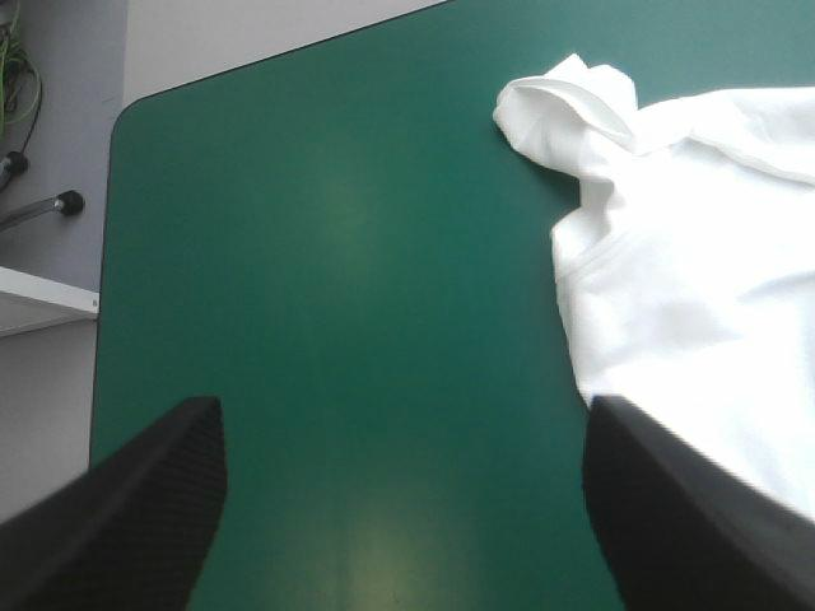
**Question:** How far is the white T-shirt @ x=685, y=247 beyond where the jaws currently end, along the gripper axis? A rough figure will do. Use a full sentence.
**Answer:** Only counting the approach direction, the white T-shirt @ x=685, y=247 is forward of the fingertip plane by 23cm.

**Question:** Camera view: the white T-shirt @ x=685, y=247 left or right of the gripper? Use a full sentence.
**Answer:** From the hand's current position, the white T-shirt @ x=685, y=247 is to the right.

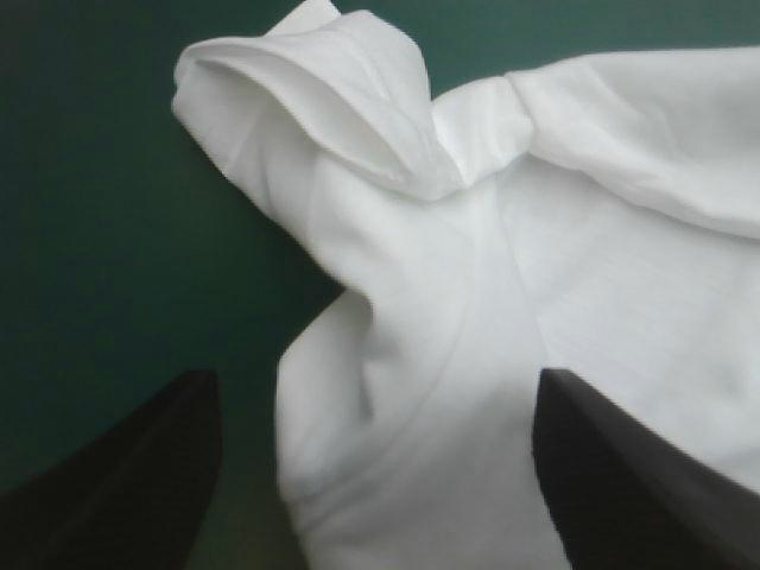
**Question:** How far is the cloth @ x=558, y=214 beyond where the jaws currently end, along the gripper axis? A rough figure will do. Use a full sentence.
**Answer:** Only counting the approach direction, the cloth @ x=558, y=214 is forward of the fingertip plane by 7cm.

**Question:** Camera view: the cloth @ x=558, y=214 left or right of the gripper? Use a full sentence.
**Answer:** From the hand's current position, the cloth @ x=558, y=214 is to the right.

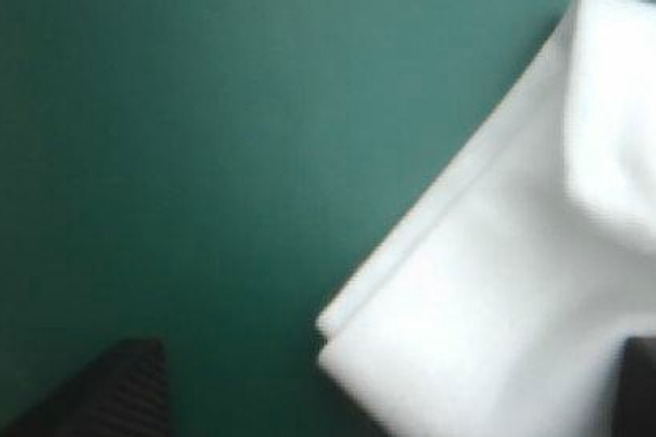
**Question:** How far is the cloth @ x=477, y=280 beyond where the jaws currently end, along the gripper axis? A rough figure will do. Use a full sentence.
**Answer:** Only counting the approach direction, the cloth @ x=477, y=280 is forward of the fingertip plane by 1cm.

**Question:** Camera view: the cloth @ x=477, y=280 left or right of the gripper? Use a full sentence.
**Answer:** From the hand's current position, the cloth @ x=477, y=280 is to the right.

